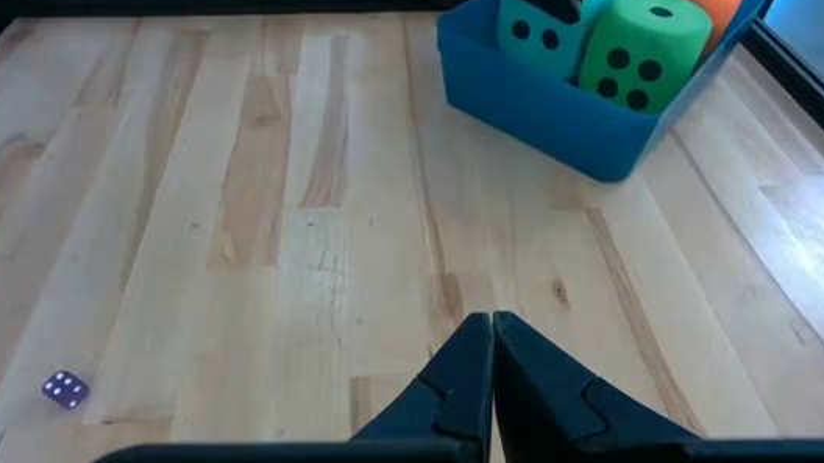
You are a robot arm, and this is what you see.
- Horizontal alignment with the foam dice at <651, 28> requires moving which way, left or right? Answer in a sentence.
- To bring the tool in line with the foam dice at <651, 28>, nudge it right.
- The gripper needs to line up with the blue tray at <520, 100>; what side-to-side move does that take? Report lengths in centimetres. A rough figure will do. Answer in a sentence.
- The sideways correction needed to align the end effector with the blue tray at <520, 100> is 4 centimetres right.
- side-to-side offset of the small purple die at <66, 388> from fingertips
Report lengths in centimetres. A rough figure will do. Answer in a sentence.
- Measured sideways from the fingers, the position of the small purple die at <66, 388> is 20 centimetres left.
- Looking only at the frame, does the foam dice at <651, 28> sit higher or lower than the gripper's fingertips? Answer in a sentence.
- The foam dice at <651, 28> is higher in the frame.
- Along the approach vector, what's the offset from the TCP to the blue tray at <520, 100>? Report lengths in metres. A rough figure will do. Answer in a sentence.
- The blue tray at <520, 100> lies ahead of the gripper tips, along the gripper axis, by 0.30 metres.
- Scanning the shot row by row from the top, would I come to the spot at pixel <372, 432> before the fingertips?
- No.
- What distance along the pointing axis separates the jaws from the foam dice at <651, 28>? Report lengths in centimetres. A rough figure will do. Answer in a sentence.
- Looking down the gripper's axis, the fingertips are behind the foam dice at <651, 28> by 30 centimetres.
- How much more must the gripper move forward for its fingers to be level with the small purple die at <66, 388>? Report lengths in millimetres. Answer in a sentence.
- Looking down the gripper's axis, the fingertips are behind the small purple die at <66, 388> by 113 millimetres.
